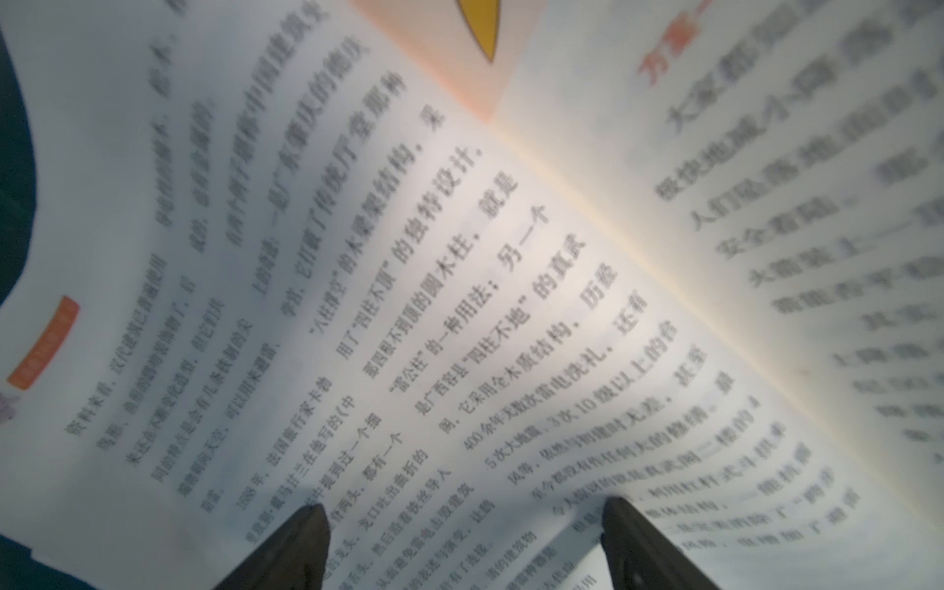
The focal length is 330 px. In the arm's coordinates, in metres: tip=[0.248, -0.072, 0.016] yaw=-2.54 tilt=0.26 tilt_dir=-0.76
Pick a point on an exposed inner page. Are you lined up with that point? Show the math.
Exposed inner page: at (349, 324)
Spot straight below the gripper: (468, 491)
Error right in the picture ~ -0.029 m
Error up in the picture ~ 0.048 m
Picture right, in the arm's axes = (cos(yaw), sin(yaw)) = (cos(-2.54), sin(-2.54)) = (-0.824, -0.566)
Picture up, in the arm's axes = (-sin(yaw), cos(yaw)) = (0.566, -0.824)
Move = error right * picture right + error up * picture up = -0.029 * (-0.824, -0.566) + 0.048 * (0.566, -0.824) = (0.051, -0.023) m
Goal = tip + move = (0.248, -0.072) + (0.051, -0.023) = (0.299, -0.095) m
Length of the move = sqrt(0.051**2 + (-0.023)**2) = 0.056 m
Lined up (within 0.02 m)? 0.056 >= 0.02, so no
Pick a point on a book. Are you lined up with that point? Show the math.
Book: at (454, 269)
Spot straight below the gripper: (468, 491)
Error right in the picture ~ -0.003 m
Error up in the picture ~ 0.061 m
Picture right, in the arm's axes = (cos(yaw), sin(yaw)) = (cos(-2.54), sin(-2.54)) = (-0.824, -0.566)
Picture up, in the arm's axes = (-sin(yaw), cos(yaw)) = (0.566, -0.824)
Move = error right * picture right + error up * picture up = -0.003 * (-0.824, -0.566) + 0.061 * (0.566, -0.824) = (0.037, -0.049) m
Goal = tip + move = (0.248, -0.072) + (0.037, -0.049) = (0.285, -0.121) m
Length of the move = sqrt(0.037**2 + (-0.049)**2) = 0.061 m
Lined up (within 0.02 m)? 0.061 >= 0.02, so no
